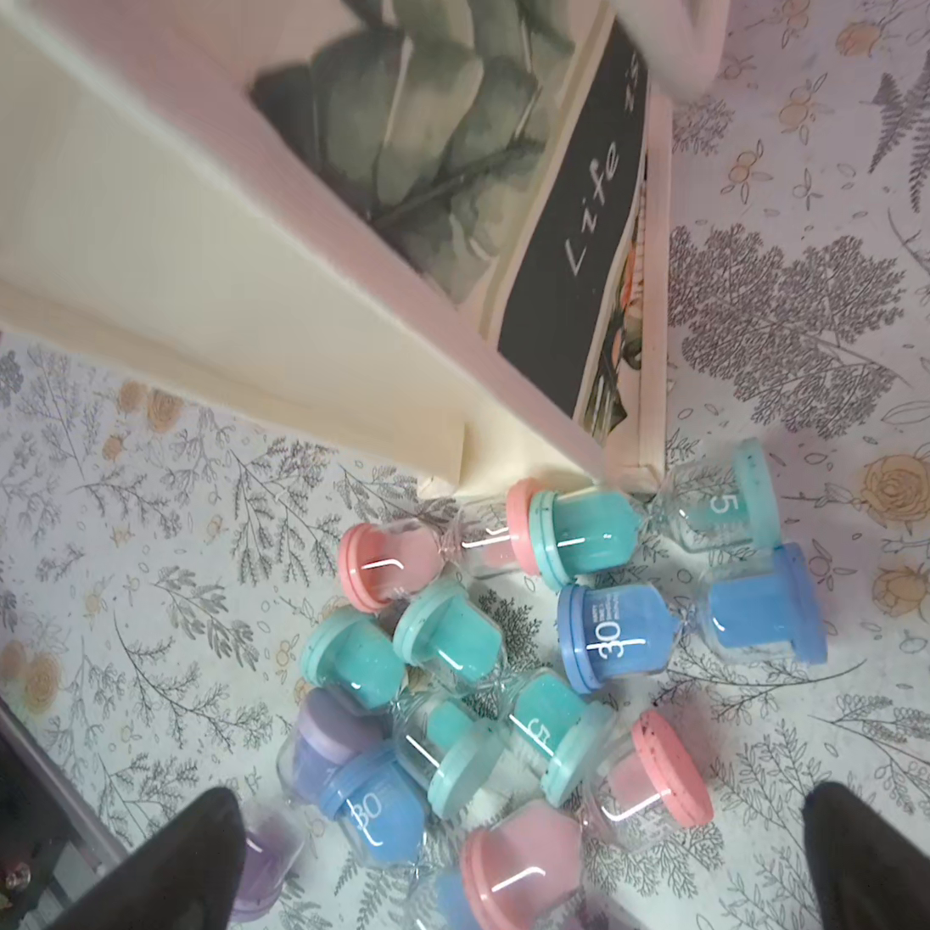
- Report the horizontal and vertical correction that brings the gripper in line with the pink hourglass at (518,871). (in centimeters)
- 0.1 cm to the left and 14.2 cm down
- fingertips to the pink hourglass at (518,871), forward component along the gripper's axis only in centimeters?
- 8.2 cm
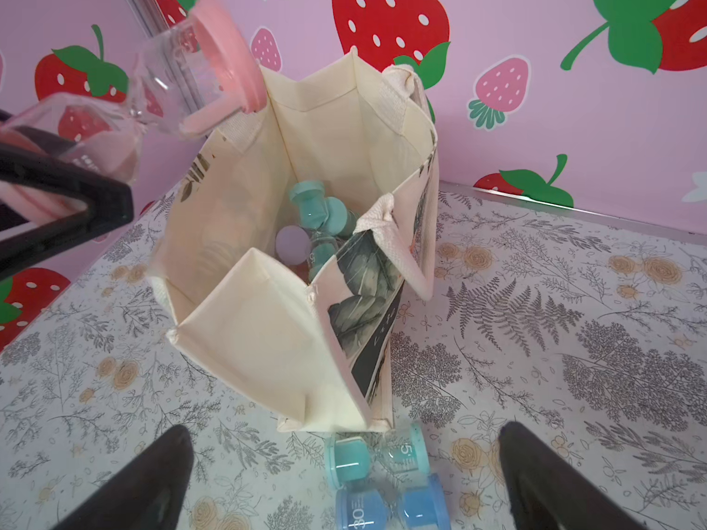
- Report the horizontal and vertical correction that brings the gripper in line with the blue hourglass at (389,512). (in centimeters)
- 4.4 cm to the right and 25.2 cm down
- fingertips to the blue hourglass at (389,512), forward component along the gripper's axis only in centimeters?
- 11.2 cm
